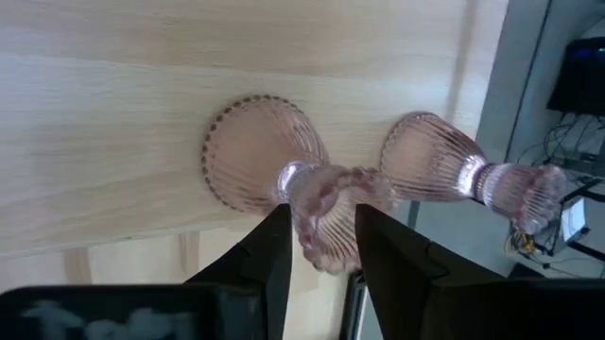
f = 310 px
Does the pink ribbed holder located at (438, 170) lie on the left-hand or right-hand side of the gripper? right
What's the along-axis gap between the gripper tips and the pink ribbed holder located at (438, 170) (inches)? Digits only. 4
